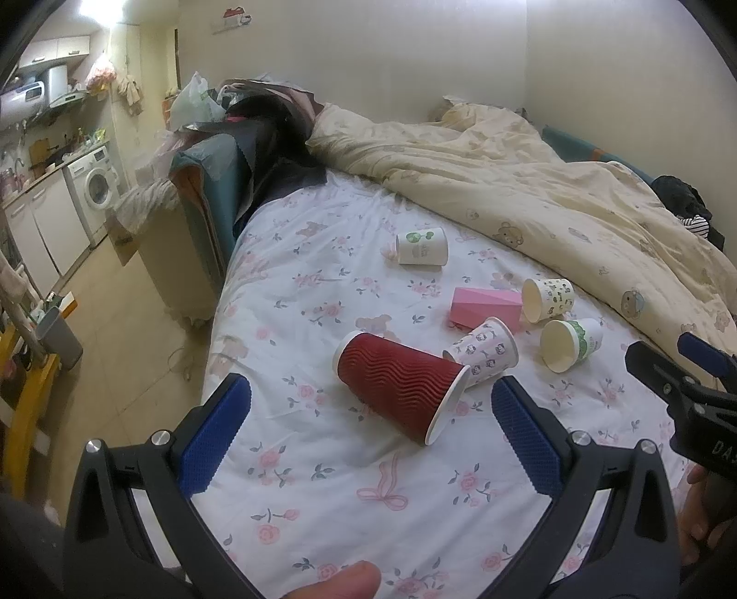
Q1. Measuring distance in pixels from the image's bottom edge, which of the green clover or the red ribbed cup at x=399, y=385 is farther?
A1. the green clover

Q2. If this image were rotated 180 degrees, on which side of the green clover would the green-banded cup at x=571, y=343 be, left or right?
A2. left

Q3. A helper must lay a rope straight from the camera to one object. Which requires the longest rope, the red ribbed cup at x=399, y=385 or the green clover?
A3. the green clover

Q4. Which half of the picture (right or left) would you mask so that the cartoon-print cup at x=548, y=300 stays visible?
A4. left

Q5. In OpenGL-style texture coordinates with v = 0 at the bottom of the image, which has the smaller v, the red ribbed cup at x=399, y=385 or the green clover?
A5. the red ribbed cup

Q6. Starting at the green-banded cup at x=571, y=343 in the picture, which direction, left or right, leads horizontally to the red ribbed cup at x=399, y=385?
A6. left

